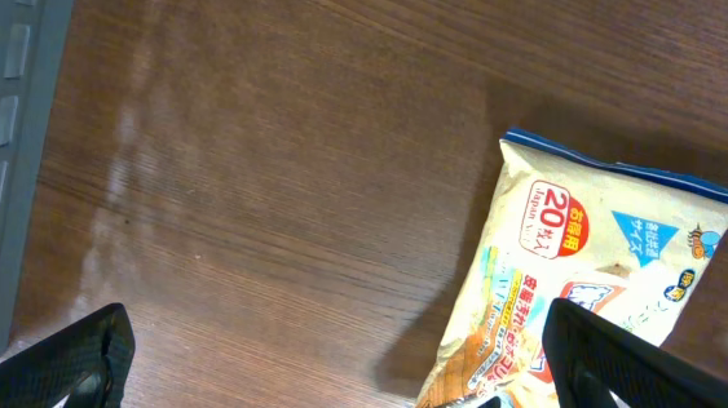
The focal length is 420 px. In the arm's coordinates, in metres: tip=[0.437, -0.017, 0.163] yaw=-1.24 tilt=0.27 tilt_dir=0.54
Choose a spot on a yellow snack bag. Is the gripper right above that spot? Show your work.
Yellow snack bag: at (603, 233)
Going straight down, the gripper lands at: (355, 178)
Gap right in the image ~ 0.129 m
Gap up in the image ~ -0.017 m
Image right, in the arm's axes = (cos(yaw), sin(yaw)) = (cos(-1.24), sin(-1.24)) = (0.325, -0.946)
Image up, in the arm's axes = (-sin(yaw), cos(yaw)) = (0.946, 0.325)
Move = gap right * image right + gap up * image up = 0.129 * (0.325, -0.946) + (-0.017) * (0.946, 0.325) = (0.026, -0.128) m
Target = tip + move = (0.437, -0.017) + (0.026, -0.128) = (0.463, -0.145) m
Distance to move = sqrt(0.026**2 + (-0.128)**2) = 0.131 m
Lined up (within 0.02 m)? 0.131 >= 0.02, so no
